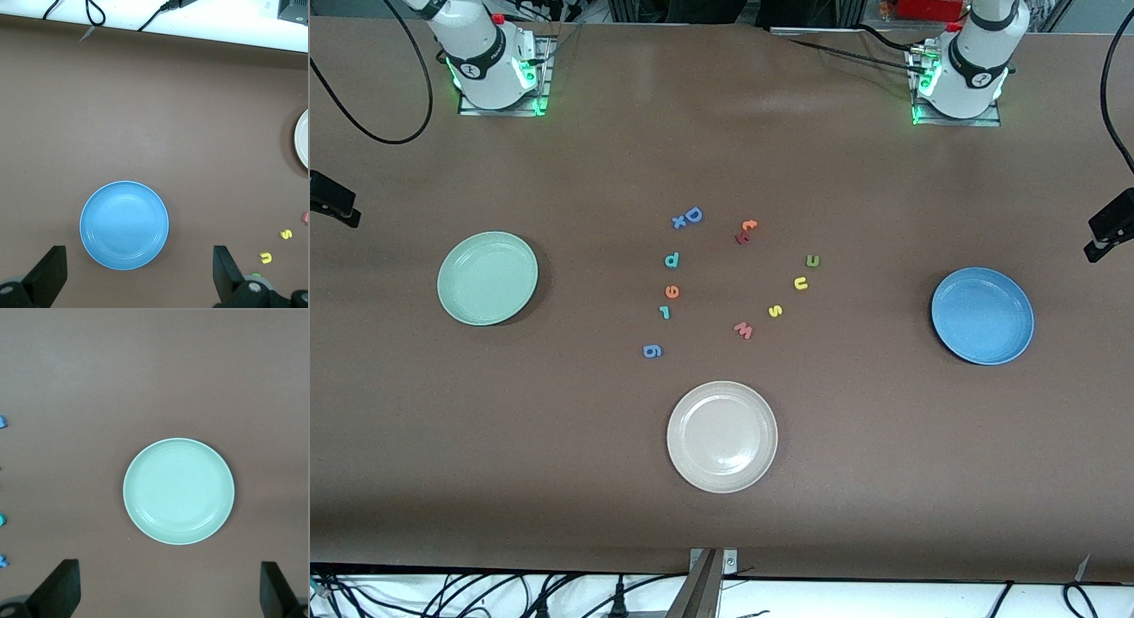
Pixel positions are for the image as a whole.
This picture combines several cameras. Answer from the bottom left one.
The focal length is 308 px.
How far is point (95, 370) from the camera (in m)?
0.54
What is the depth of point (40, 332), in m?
0.53
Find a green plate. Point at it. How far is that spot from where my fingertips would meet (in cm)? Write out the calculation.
Where the fingertips would meet: at (173, 568), depth: about 16.4 cm
Green plate: at (179, 491), depth: about 57.0 cm
Ahead = object depth - fingertip depth = 57.0 - 16.4 = 40.6 cm
Right of the fingertips: about -1.6 cm
Down from the fingertips: about 0.5 cm
Distance = sqrt(ahead^2 + right^2 + down^2) = sqrt(40.6^2 + (-1.6)^2 + 0.5^2) = 40.6 cm
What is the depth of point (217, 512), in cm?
56.8
